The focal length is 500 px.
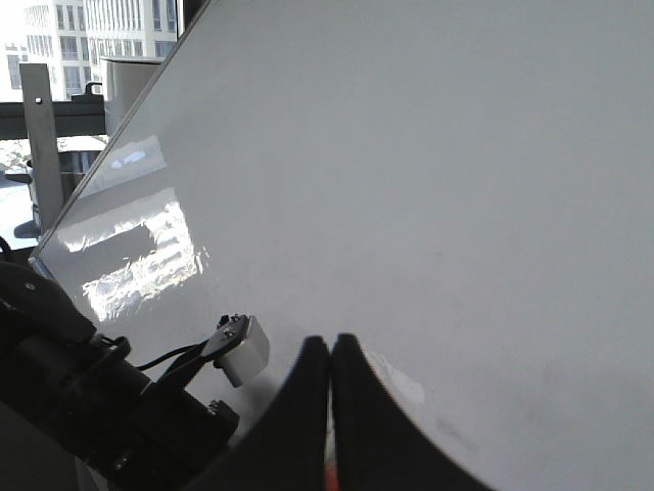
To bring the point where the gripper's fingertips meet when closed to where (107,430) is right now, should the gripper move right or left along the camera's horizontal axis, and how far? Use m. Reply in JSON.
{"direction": "left", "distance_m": 0.122}

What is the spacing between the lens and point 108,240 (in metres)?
0.68

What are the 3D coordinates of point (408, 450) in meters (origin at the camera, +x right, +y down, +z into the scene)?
(0.011, 0.029, 0.069)

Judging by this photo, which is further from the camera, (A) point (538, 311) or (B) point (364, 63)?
(B) point (364, 63)

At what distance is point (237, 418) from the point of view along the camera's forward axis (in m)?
0.32

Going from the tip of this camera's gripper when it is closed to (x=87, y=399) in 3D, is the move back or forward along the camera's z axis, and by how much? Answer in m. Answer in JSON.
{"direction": "forward", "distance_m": 0.154}

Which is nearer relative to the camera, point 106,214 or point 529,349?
point 529,349

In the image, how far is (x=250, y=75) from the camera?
63.7 cm

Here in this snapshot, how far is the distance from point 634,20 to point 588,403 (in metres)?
0.25

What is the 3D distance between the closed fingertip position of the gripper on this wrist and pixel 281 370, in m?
0.30

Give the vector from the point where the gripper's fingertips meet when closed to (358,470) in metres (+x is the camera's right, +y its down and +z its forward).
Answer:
(0.003, -0.002, -0.053)

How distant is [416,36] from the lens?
0.47m

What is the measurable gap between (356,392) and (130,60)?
45.55 inches

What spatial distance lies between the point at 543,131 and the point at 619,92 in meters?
0.05

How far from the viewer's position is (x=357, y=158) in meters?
0.45

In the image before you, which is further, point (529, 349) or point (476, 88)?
point (476, 88)

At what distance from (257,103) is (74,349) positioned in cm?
38.9

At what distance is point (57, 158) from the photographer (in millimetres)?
770

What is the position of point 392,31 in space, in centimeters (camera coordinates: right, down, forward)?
(6.1, -20.1, 49.7)

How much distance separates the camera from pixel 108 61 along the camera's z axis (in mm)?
1103

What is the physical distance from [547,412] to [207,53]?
0.66 meters

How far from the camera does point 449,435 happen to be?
1.000 ft

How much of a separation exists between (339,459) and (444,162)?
345 mm

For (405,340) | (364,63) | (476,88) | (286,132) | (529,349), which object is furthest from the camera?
(286,132)

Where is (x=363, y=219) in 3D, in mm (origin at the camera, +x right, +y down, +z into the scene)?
(27, -13, 420)

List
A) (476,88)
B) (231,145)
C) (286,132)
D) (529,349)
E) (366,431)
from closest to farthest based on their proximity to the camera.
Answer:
(366,431) → (529,349) → (476,88) → (286,132) → (231,145)

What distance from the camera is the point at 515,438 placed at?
282mm
